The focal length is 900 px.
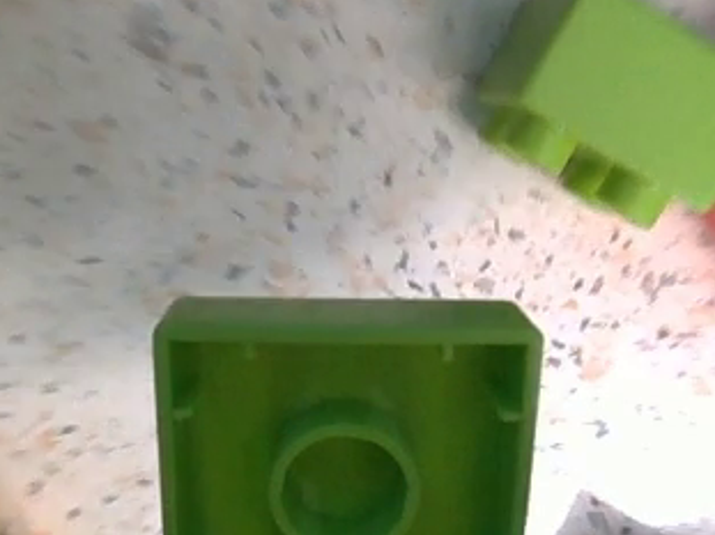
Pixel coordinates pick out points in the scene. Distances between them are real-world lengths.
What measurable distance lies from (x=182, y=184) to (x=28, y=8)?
36mm

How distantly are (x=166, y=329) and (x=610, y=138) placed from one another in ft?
0.24

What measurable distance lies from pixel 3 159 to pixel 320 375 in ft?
0.30

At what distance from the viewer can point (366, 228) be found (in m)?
0.15

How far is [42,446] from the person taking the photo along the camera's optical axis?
0.15 meters

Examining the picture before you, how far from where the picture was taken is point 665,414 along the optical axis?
0.533 ft

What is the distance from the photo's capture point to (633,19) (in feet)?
0.39

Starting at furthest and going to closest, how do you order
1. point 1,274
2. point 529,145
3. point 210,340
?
point 1,274, point 529,145, point 210,340

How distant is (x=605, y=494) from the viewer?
0.540 feet

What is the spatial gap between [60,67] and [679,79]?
9.3 centimetres

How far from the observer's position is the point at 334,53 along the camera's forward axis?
0.15m

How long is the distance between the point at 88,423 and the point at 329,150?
2.49 inches

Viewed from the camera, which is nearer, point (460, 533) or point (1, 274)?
point (460, 533)

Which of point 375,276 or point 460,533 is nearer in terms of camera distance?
point 460,533

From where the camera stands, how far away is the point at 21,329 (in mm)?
150

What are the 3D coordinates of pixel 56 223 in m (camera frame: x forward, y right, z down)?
(0.147, -0.050, -0.007)

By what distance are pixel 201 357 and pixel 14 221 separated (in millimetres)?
85

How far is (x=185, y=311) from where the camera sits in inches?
2.95

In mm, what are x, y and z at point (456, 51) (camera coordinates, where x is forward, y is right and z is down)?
(147, 16, -35)

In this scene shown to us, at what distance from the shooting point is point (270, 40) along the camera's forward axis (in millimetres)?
145

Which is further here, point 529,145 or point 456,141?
point 456,141

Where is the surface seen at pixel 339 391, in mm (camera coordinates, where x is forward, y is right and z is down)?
(76, -2, 11)

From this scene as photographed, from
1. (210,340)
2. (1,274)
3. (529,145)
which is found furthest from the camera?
(1,274)
